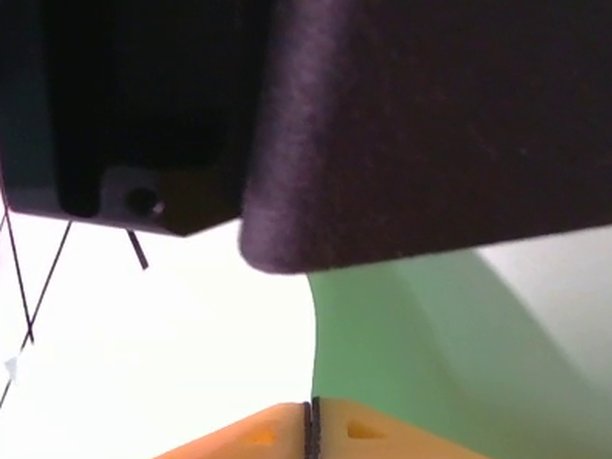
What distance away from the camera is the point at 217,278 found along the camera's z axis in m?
0.169

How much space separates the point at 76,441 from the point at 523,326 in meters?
0.192

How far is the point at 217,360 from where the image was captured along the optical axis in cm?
16.4

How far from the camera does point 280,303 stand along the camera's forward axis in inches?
5.76

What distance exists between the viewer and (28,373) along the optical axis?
0.288m

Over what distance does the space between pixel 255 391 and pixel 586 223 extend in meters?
0.116

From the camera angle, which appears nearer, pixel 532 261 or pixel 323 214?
pixel 323 214

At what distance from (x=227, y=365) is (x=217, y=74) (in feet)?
0.408

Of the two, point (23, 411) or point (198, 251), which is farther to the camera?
point (23, 411)

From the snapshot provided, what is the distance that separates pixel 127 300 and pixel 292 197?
18.2 cm

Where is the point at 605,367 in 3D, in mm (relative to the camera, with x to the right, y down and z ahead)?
(42, 19, 87)

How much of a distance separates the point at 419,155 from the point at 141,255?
7.07 inches

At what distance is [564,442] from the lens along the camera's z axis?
0.090 meters

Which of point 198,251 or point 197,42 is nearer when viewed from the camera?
point 197,42

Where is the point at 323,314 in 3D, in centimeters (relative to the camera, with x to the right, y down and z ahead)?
(0.4, 1.9, 13.5)

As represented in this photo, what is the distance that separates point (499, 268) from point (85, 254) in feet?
0.631

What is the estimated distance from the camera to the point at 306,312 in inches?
5.45

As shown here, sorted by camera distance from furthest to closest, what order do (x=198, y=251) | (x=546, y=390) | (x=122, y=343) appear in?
1. (x=122, y=343)
2. (x=198, y=251)
3. (x=546, y=390)

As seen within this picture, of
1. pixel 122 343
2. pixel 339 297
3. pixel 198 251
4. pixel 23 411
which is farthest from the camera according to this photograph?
pixel 23 411

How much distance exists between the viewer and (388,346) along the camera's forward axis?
0.120m

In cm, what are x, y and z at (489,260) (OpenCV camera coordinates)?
(3.1, 0.5, 10.4)

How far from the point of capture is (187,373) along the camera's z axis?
175 millimetres

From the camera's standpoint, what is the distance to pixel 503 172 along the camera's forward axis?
4.2 cm
